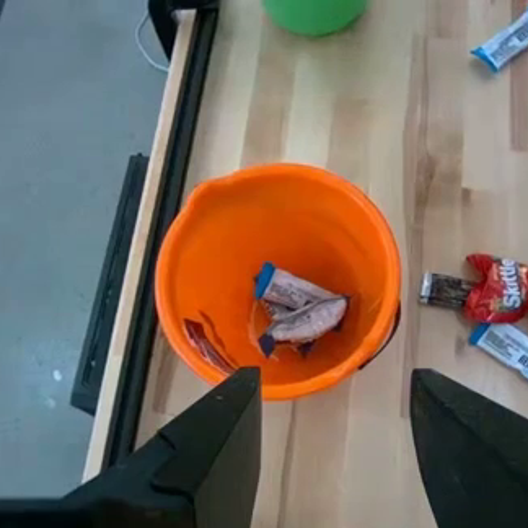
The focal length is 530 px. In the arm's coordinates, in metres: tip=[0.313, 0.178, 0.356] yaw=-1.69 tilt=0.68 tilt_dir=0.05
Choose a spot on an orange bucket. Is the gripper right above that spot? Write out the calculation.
Orange bucket: at (326, 220)
Going straight down, the gripper lands at: (360, 452)
Offset right in the picture ≈ -0.017 m
Offset up in the picture ≈ 0.168 m
Picture right, in the arm's axes = (cos(yaw), sin(yaw)) = (cos(-1.69), sin(-1.69)) = (-0.119, -0.993)
Picture up, in the arm's axes = (-sin(yaw), cos(yaw)) = (0.993, -0.119)
Move = offset right * picture right + offset up * picture up = -0.017 * (-0.119, -0.993) + 0.168 * (0.993, -0.119) = (0.169, -0.003) m
Target = tip + move = (0.313, 0.178) + (0.169, -0.003) = (0.482, 0.175) m
Length of the move = sqrt(0.169^2 + (-0.003)^2) = 0.169 m
Lined up (within 0.02 m)? 0.169 >= 0.02, so no
